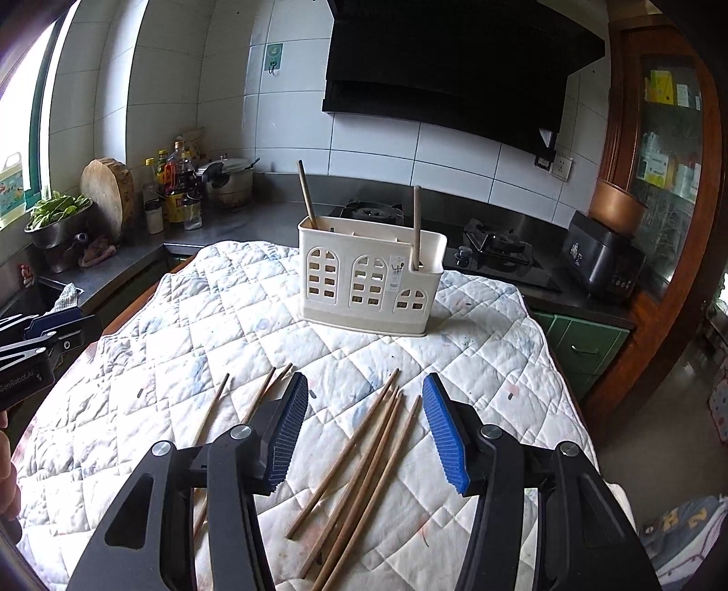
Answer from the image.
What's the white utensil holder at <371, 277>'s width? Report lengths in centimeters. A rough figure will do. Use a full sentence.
To fit around the white utensil holder at <371, 277>, the fingers should spread 19 centimeters.
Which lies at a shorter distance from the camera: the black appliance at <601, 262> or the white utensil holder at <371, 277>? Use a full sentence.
The black appliance at <601, 262> and the white utensil holder at <371, 277> differ in depth, and the closer of them is the white utensil holder.
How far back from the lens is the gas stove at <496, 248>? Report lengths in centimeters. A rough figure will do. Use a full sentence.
From the lens, the gas stove at <496, 248> is about 81 centimeters away.
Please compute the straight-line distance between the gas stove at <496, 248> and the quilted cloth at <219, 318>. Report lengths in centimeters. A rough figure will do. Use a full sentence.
Measured in 3D, the distance from the gas stove at <496, 248> to the quilted cloth at <219, 318> is 80 centimeters.
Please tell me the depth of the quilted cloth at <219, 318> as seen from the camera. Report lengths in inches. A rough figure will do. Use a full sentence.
In camera coordinates, the quilted cloth at <219, 318> has a depth of 15 inches.
